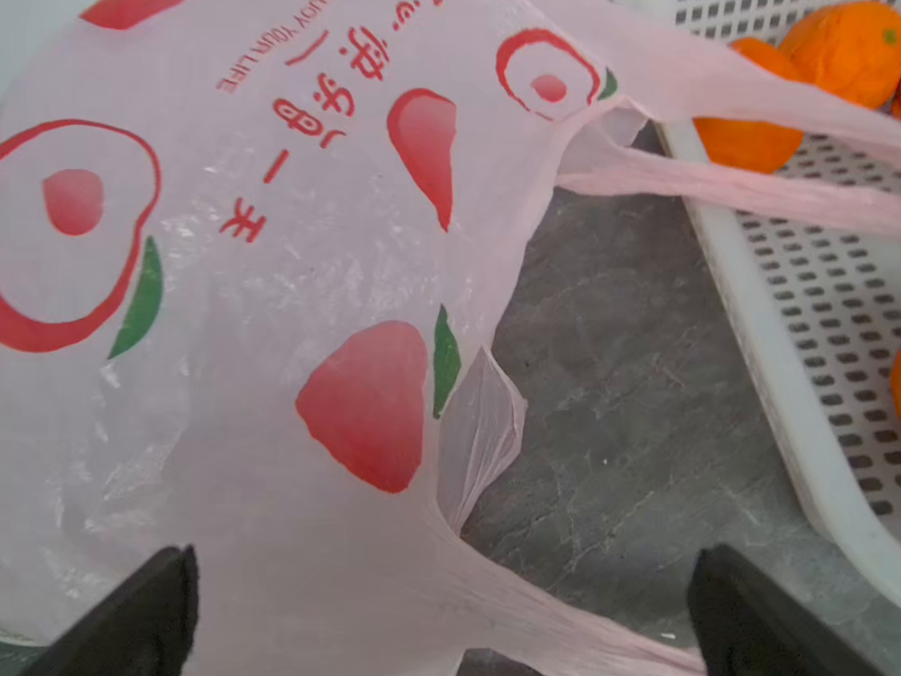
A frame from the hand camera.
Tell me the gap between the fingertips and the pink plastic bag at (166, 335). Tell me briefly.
Estimated at 97 mm.
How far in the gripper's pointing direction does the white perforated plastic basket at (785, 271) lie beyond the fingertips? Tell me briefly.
214 mm forward.
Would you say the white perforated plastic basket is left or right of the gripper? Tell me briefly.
My answer: right.
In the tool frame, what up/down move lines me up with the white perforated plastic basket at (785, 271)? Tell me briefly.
Move the gripper 60 mm down.
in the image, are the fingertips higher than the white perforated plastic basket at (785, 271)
No.
